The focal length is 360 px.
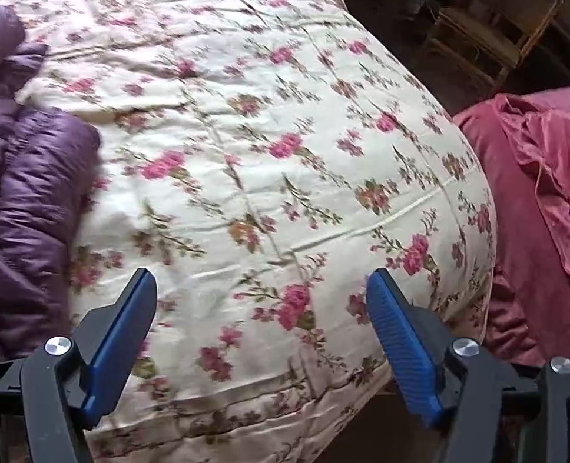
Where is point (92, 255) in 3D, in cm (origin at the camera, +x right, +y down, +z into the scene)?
(-10.5, 1.6, 18.0)

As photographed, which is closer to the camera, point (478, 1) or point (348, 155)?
point (348, 155)

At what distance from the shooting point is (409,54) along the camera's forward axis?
132.1 centimetres

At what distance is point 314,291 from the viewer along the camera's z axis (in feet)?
0.68

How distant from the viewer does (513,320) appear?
48.6 centimetres

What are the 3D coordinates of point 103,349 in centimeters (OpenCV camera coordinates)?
(-4.2, 2.9, 7.5)

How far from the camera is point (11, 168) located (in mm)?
148

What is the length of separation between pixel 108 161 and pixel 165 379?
0.14 metres

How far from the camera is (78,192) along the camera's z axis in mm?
182

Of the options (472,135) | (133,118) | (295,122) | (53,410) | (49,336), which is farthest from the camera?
(472,135)

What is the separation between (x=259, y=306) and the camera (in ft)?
0.64

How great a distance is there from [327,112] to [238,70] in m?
0.09

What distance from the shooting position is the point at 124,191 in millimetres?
205

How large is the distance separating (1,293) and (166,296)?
86 millimetres

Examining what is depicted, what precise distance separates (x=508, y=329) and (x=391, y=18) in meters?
1.35

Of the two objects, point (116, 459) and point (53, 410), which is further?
point (116, 459)

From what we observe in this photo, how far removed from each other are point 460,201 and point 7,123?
1.081 ft

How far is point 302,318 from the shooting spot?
0.654ft

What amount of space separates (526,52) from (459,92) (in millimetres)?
366

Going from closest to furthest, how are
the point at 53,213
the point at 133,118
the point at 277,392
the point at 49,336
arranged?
1. the point at 49,336
2. the point at 53,213
3. the point at 277,392
4. the point at 133,118

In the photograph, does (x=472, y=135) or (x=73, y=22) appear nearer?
(x=73, y=22)

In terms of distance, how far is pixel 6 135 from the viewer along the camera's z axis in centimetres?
15.4

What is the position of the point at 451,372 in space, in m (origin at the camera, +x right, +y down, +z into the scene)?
(0.039, 0.034, 0.074)
